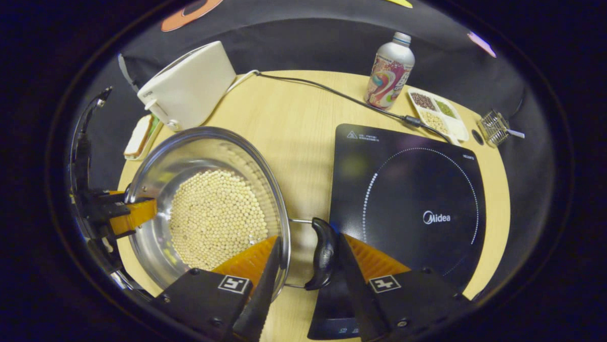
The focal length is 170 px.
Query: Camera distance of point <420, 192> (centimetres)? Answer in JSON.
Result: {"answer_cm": 16.4}
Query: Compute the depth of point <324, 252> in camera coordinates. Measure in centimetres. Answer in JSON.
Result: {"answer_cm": 12.6}
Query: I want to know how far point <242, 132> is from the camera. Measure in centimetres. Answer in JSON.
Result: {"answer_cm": 26.7}
